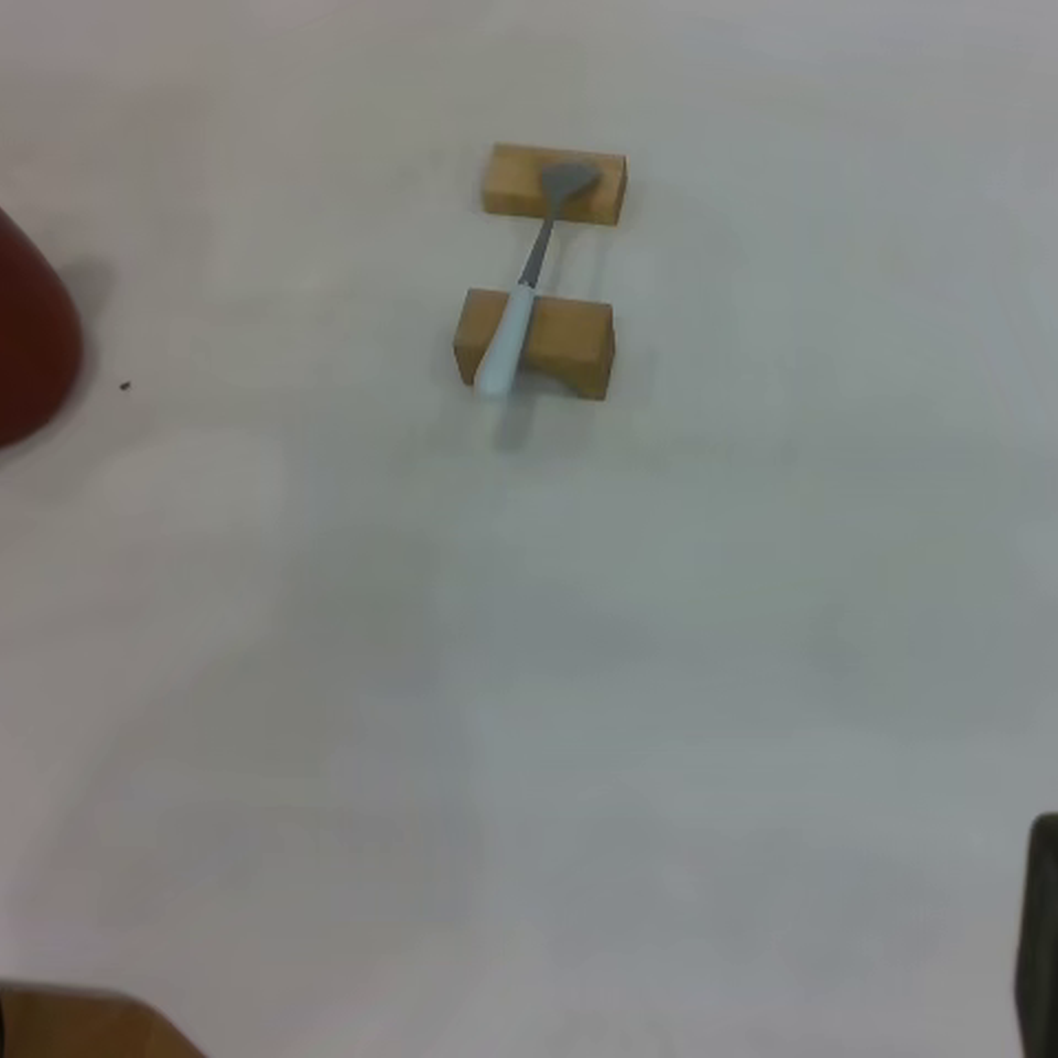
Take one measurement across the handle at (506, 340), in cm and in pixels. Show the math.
Physical span ≈ 4.8 cm
Endpoints: (488, 394), (525, 286)
Span in the image = sqrt((525 - 488)^2 + (394 - 286)^2) = 114 px
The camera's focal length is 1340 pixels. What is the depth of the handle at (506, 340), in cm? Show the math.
Distance from the camera = focal length * physical span / span in the image = 1340 * 4.8 / 114 = 56.4 cm
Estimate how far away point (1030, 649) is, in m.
0.51
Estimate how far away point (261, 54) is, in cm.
67.2
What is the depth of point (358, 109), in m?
0.65
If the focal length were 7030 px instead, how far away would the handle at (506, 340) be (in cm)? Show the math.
Distance from the camera = focal length * physical span / span in the image = 7030 * 4.8 / 114 = 296.0 cm
